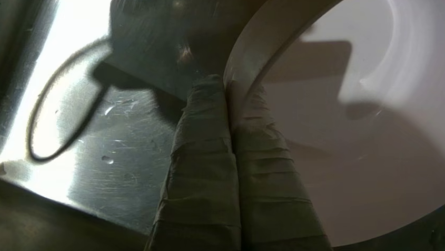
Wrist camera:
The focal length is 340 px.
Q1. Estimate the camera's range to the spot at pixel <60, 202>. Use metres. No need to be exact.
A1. 0.25 m

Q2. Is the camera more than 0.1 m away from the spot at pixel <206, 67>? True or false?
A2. true

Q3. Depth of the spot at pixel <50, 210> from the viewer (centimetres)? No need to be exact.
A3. 25 cm

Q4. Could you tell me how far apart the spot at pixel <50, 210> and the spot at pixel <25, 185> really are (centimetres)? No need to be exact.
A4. 3 cm

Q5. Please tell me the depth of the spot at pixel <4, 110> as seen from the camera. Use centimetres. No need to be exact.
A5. 22 cm

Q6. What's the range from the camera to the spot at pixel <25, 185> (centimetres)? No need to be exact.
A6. 24 cm

